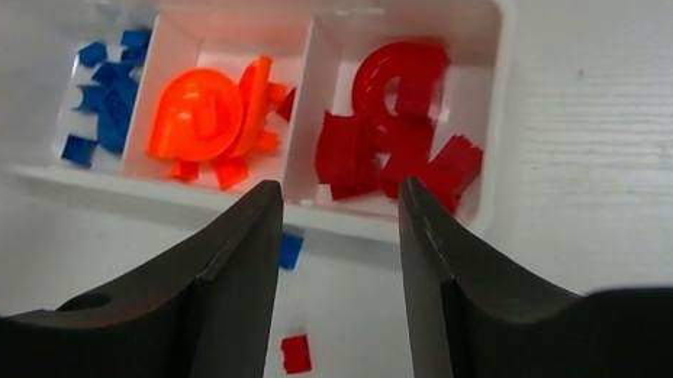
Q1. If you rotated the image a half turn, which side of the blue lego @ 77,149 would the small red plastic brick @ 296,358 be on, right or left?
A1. Left

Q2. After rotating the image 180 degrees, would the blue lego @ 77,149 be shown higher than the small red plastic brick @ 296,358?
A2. No

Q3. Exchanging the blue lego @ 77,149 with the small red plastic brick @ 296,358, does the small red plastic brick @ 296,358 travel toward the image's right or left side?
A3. Left

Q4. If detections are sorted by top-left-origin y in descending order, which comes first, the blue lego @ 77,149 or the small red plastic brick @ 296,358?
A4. The small red plastic brick

